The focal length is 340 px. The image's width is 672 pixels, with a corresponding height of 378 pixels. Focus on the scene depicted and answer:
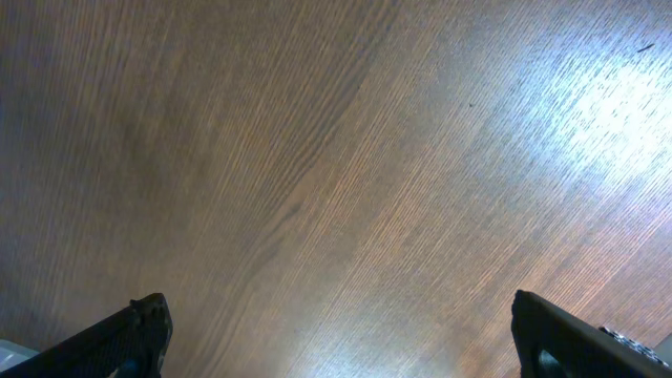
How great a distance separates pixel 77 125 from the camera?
28.4cm

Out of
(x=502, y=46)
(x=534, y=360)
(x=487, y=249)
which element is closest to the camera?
(x=534, y=360)

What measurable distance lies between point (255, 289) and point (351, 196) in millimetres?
135

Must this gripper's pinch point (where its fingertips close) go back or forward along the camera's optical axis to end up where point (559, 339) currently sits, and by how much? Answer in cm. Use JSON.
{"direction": "back", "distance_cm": 2.3}

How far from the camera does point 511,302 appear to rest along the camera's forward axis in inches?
12.83

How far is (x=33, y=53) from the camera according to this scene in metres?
0.265

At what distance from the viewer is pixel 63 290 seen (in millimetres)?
344

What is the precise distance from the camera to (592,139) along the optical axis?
269mm

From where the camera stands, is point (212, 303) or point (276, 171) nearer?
point (276, 171)

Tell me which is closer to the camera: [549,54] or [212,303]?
[549,54]

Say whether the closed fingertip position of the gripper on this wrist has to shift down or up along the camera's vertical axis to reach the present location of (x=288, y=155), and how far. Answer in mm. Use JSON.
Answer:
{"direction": "up", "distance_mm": 61}

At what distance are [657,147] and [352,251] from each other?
261 millimetres

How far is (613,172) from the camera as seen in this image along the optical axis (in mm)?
278

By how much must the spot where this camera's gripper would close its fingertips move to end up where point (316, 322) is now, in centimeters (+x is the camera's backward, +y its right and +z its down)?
(-24.9, -1.6, 10.2)

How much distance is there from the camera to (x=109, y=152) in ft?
0.955

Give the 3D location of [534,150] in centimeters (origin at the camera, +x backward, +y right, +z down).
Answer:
(-27.4, 16.4, -3.0)

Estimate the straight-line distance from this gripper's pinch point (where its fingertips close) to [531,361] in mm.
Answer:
51

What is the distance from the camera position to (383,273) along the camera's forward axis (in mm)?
320

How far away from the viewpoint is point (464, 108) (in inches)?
10.44

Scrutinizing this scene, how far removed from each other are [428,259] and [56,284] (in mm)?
371

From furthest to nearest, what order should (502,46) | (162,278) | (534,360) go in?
(162,278) → (502,46) → (534,360)

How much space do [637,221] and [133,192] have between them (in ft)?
1.452

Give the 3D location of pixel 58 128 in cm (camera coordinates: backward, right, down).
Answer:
(-28.6, -23.3, -5.0)

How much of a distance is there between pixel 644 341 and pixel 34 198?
0.600 meters

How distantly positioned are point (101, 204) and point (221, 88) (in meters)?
0.159

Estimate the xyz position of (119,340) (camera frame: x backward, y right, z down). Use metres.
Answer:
(-0.077, -0.049, 0.035)

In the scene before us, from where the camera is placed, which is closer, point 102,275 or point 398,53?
point 398,53
